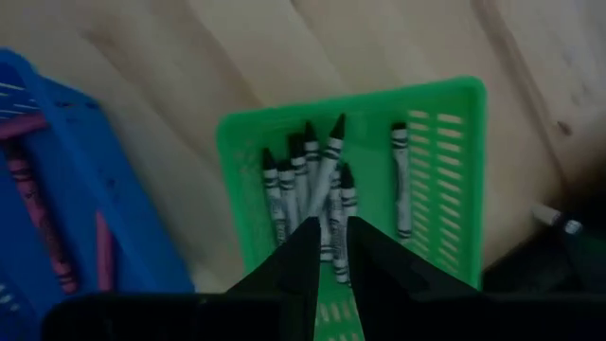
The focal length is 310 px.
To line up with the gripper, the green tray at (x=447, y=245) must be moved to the left in this image.
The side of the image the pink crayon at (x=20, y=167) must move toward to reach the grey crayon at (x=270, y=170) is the right.
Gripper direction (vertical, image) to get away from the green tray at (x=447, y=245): up.
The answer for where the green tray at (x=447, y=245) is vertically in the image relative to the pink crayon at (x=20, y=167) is down.
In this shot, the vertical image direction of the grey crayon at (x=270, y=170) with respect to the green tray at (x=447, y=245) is up.
